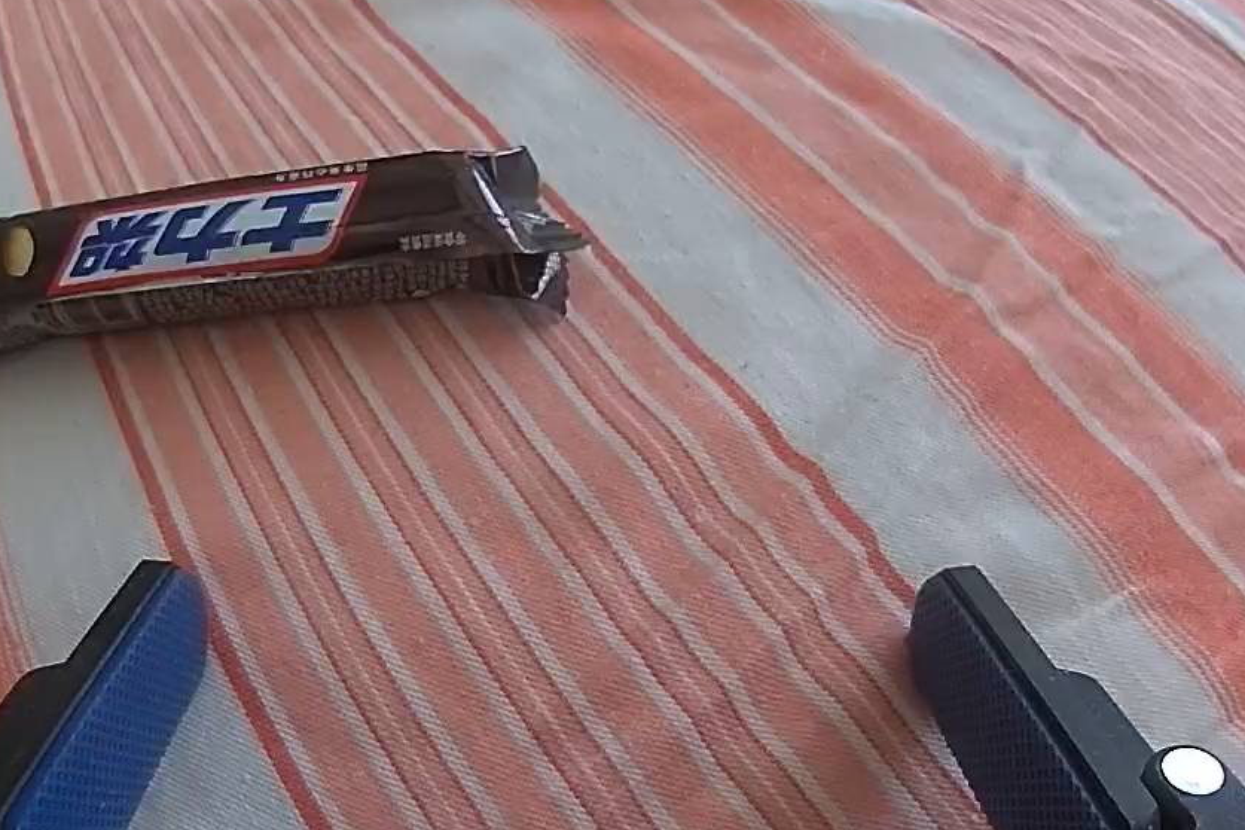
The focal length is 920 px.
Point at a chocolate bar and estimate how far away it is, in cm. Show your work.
Location: (438, 219)
Edges: (259, 175), (269, 312)
Size in the image = √((269 − 259)² + (312 − 175)²) = 137 px
True size ≈ 2.1 cm
Distance = focal length × true size ÷ size in the image = 920 × 2.1 ÷ 137 = 14.1 cm
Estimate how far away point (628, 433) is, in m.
0.132
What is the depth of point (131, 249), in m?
0.132
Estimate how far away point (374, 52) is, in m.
0.189
